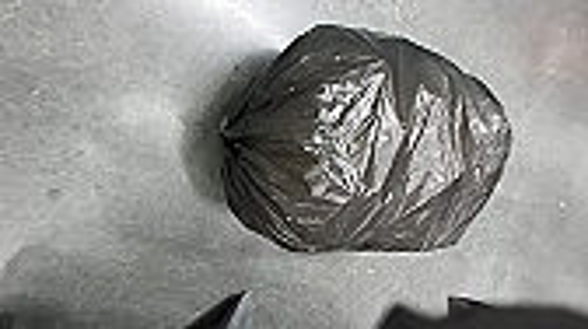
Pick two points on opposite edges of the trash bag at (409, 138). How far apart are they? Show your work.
Real size ≈ 32.6 cm
Edges: (225, 138), (509, 138)
Apparent size = 509 - 225 = 284 px
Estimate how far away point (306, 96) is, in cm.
29.4
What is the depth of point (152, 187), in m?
0.42
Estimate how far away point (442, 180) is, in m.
0.35
